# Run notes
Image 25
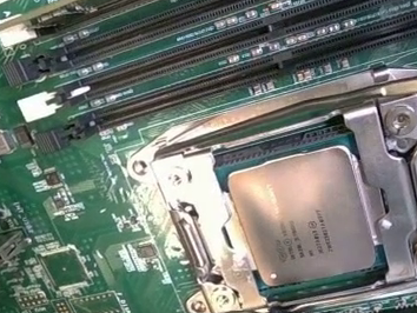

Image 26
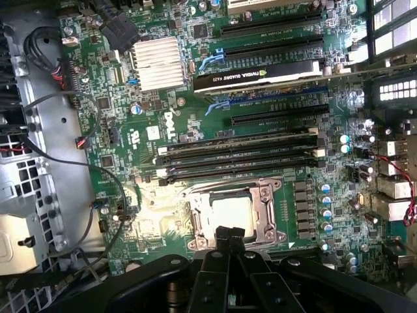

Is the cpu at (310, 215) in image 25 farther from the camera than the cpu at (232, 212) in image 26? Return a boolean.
False
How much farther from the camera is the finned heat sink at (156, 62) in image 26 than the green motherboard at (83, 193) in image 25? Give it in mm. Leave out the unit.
77
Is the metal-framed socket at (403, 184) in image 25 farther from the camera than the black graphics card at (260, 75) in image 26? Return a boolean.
False
